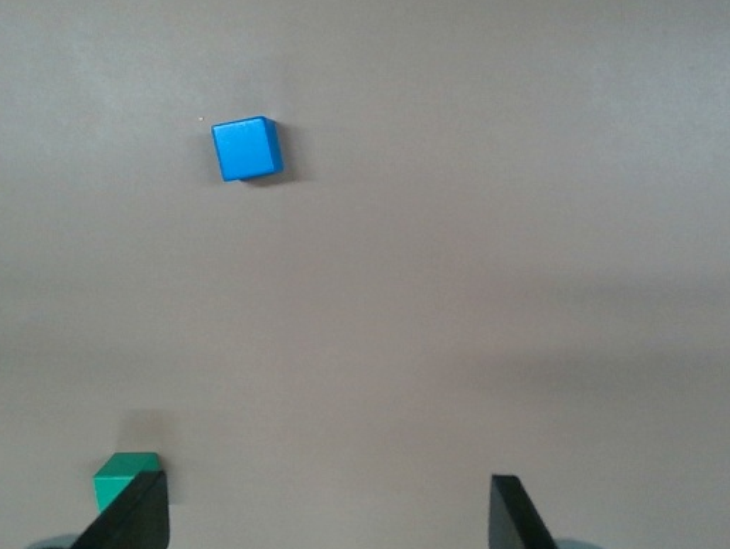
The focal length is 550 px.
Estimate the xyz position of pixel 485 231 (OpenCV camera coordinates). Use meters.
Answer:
(0.120, -0.042, 0.548)

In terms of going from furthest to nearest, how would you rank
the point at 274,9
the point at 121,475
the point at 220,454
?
the point at 220,454, the point at 121,475, the point at 274,9

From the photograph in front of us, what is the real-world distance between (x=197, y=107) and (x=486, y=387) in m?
0.409

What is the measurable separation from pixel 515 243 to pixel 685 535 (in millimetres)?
400

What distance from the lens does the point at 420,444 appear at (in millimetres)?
598

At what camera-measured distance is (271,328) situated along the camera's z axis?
22.69 inches

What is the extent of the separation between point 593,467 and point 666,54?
42.9 cm

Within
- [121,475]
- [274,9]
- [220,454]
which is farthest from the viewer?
[220,454]

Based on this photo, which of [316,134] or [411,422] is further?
[411,422]

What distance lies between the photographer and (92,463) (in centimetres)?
61.7

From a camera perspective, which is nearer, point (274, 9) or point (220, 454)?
point (274, 9)

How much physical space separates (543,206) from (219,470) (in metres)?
0.452

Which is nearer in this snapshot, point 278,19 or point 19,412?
point 278,19

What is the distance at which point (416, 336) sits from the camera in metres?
0.573

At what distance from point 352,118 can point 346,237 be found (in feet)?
0.378

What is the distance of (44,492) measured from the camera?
0.627 metres

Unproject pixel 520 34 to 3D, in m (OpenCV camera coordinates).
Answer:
(0.145, -0.222, 0.510)

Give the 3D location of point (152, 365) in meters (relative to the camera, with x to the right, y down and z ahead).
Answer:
(-0.229, 0.098, 0.589)

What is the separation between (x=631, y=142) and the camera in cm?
52.6

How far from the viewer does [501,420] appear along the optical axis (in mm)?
589

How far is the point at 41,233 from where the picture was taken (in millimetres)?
563

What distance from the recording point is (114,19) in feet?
1.702

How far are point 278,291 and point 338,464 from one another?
20.7 cm
